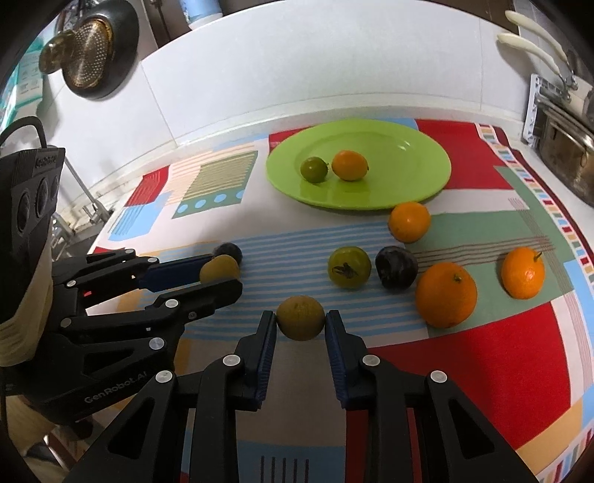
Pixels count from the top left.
**Was the camera aimed too far left to have the orange fruit seen at (446, 289) centred?
A: no
B: yes**
B: yes

**Using only one horizontal arrow key, which one, left or right, walks a crosshair from the green tomato-like fruit seen at (349, 263) onto the orange fruit seen at (446, 289)?
A: right
B: left**
A: right

**Suppose the photo fades out column by column, beginning on the right. Is the green plate seen at (409, 167) gone before the middle of the picture?
A: no
B: yes**
B: yes

